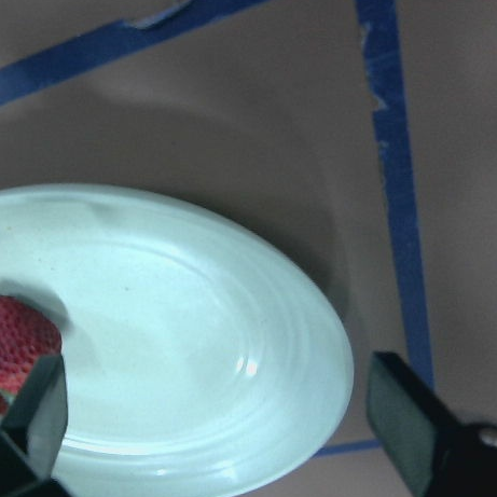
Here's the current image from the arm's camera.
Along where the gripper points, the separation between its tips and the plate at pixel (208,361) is 5.9cm.
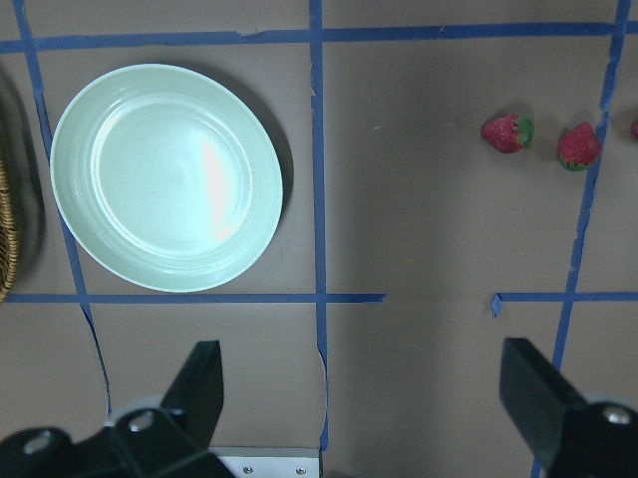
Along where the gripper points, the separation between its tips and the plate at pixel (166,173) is 26.3cm.
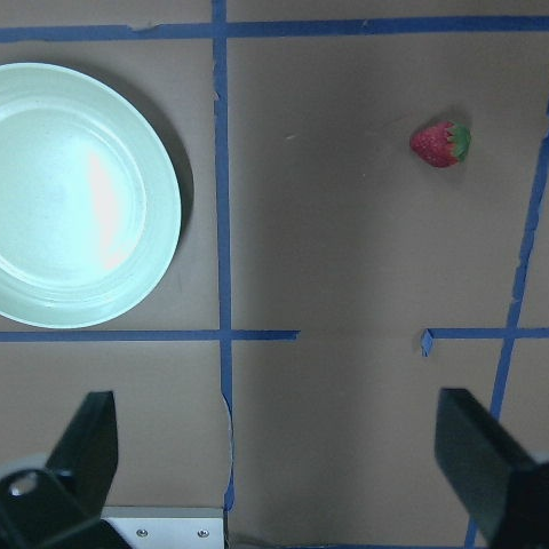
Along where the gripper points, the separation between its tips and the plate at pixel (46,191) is 26.0cm.
